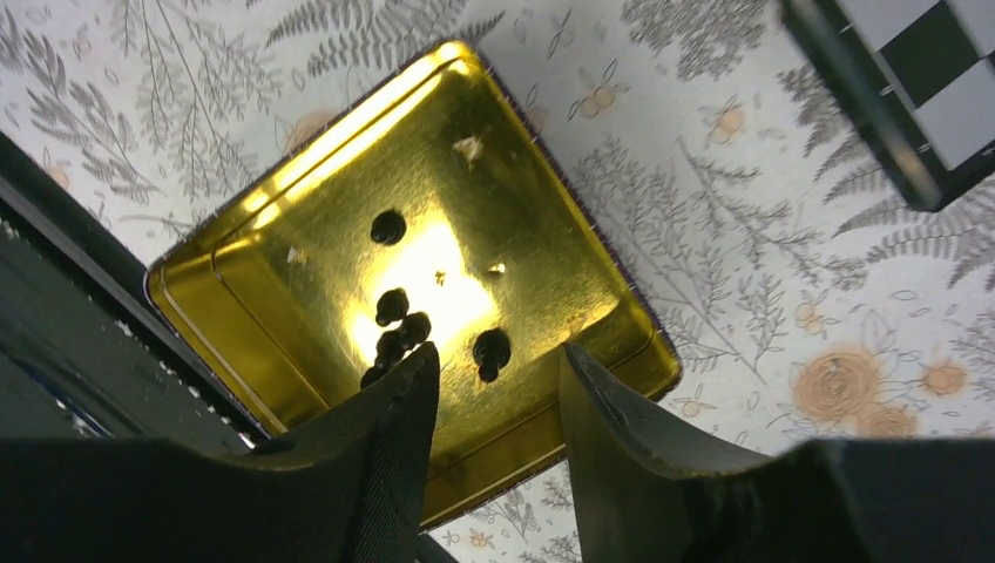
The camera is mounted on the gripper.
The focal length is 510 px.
the tray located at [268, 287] from gripper fingertips (cm) ... 16
side shift to align with the floral cloth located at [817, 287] (cm; positive means left) ... -16
end effector to the board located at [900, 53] axial (cm) ... 13
